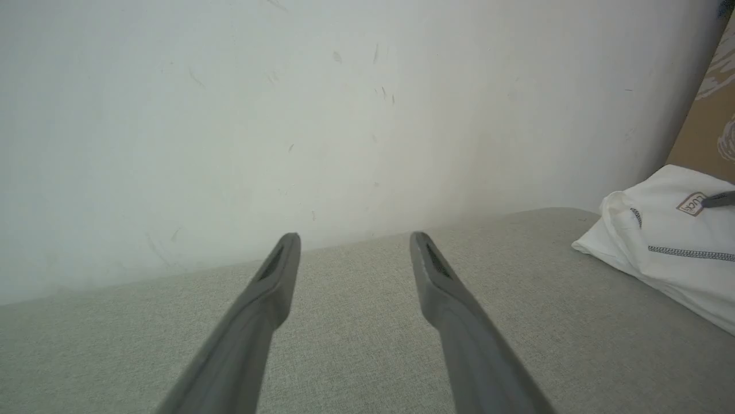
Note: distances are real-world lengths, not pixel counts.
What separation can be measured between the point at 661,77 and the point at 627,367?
0.873 meters

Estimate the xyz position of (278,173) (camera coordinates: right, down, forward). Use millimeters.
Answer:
(-145, -43, 475)

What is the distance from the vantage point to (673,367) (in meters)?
0.218

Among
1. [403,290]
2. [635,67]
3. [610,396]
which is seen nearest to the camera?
[610,396]

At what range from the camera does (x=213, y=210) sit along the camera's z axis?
466 mm

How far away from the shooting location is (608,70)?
63.1 cm

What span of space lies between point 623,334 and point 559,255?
0.458 ft

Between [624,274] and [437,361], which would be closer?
[437,361]

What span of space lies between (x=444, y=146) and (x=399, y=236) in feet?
0.741

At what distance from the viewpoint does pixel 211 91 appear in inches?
15.60

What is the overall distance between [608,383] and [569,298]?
0.102 meters

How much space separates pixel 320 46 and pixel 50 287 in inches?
22.61

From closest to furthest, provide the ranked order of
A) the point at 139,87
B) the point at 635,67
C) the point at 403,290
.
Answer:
the point at 403,290 < the point at 139,87 < the point at 635,67

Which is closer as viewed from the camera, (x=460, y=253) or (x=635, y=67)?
(x=460, y=253)

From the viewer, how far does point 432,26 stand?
0.460m

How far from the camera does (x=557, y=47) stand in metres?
0.559

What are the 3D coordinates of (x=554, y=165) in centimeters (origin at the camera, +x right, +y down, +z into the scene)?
(46.8, -8.2, 69.6)

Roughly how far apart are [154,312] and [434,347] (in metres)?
0.279

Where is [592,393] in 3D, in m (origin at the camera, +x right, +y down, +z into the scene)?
(0.167, 0.143, 0.199)

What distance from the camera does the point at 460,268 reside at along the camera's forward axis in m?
0.345

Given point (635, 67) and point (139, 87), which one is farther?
point (635, 67)

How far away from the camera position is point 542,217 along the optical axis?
515 mm

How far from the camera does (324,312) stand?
276mm
